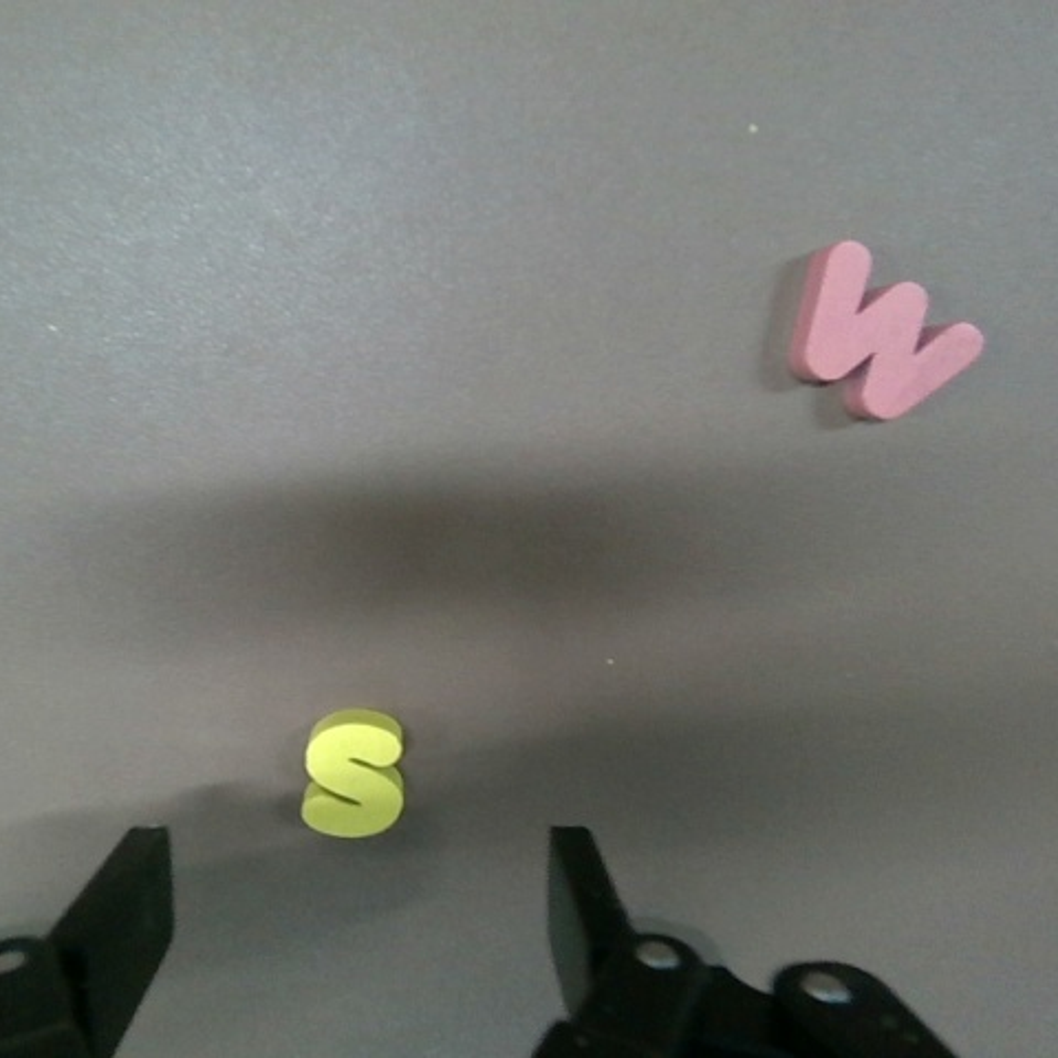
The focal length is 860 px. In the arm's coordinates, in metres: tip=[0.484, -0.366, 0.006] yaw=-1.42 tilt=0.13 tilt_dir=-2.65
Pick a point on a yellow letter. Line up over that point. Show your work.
Yellow letter: at (353, 799)
Spot straight below the gripper: (359, 837)
Error right in the picture ≈ -0.001 m
Error up in the picture ≈ 0.007 m
Picture right, in the arm's axes = (cos(yaw), sin(yaw)) = (cos(-1.42), sin(-1.42)) = (0.150, -0.989)
Picture up, in the arm's axes = (-sin(yaw), cos(yaw)) = (0.989, 0.150)
Move = error right * picture right + error up * picture up = -0.001 * (0.150, -0.989) + 0.007 * (0.989, 0.150) = (0.007, 0.002) m
Goal = tip + move = (0.484, -0.366) + (0.007, 0.002) = (0.491, -0.364) m
Length of the move = sqrt(0.007^2 + 0.002^2) = 0.007 m
Lined up already (within 0.02 m)? 0.007 < 0.02, so yes
